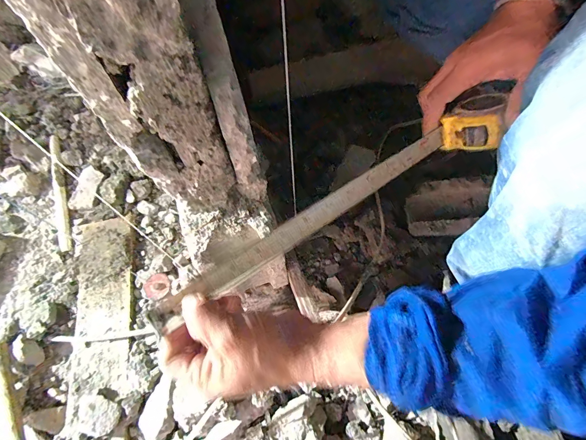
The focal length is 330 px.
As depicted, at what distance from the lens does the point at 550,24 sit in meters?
0.27

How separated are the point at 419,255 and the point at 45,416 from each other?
0.68 metres

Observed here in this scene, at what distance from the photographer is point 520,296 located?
200 millimetres

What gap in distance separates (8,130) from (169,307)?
77.8cm

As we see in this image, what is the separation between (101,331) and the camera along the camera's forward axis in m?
0.59

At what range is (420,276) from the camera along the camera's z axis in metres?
0.56

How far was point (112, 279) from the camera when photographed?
625 mm

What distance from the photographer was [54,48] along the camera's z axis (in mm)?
169

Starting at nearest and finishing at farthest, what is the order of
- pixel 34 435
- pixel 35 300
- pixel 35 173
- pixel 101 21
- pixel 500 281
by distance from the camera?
1. pixel 101 21
2. pixel 500 281
3. pixel 34 435
4. pixel 35 300
5. pixel 35 173

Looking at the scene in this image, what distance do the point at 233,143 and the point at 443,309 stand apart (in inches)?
7.66

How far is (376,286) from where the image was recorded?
0.57 metres

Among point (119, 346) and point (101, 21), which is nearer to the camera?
point (101, 21)

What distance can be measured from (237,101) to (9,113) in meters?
0.85

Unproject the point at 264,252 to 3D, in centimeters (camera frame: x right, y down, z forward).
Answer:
(-2.4, 2.8, 28.3)

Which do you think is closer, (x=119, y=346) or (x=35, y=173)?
(x=119, y=346)

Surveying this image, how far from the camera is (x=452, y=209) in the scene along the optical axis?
0.55m

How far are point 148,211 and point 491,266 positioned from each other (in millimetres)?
615

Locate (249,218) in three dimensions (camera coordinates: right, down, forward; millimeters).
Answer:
(-44, -2, 336)

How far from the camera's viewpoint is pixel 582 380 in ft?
0.57

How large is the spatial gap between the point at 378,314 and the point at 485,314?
0.07 meters

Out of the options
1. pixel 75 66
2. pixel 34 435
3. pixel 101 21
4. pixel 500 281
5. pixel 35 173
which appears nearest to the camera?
pixel 101 21

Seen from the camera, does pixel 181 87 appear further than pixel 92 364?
No

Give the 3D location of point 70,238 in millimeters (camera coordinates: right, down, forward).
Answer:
(-451, 38, 678)
